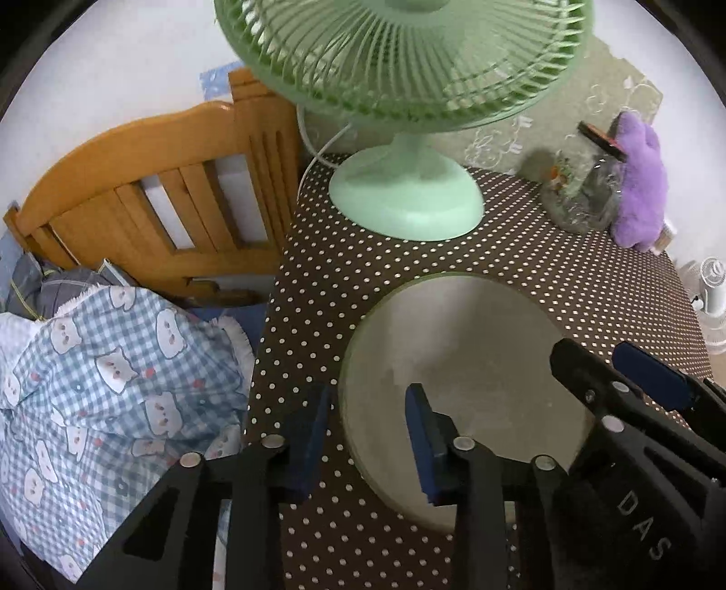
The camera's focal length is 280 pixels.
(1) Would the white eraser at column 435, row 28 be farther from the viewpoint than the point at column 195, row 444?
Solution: Not in this picture.
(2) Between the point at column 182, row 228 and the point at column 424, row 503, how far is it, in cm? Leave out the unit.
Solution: 54.6
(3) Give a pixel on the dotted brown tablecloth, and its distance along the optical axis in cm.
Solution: column 327, row 282, 22.0cm
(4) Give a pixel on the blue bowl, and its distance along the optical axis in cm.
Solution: Can't see any blue bowl.
